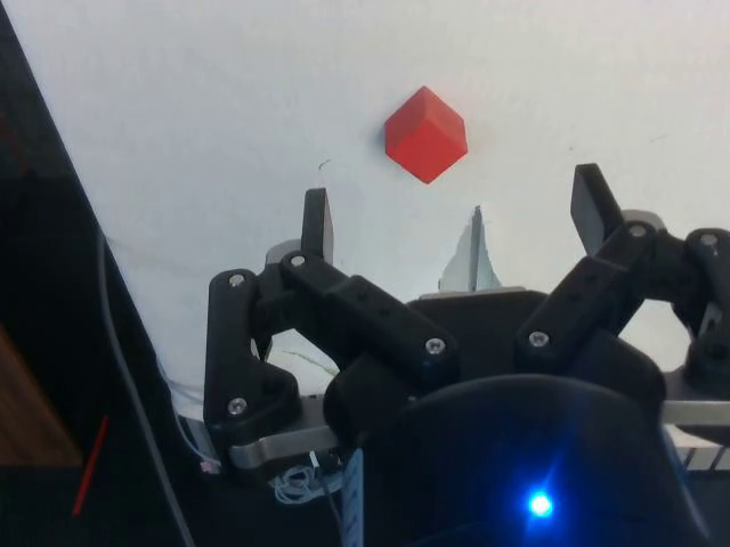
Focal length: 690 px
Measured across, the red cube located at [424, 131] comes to 6.7 cm.
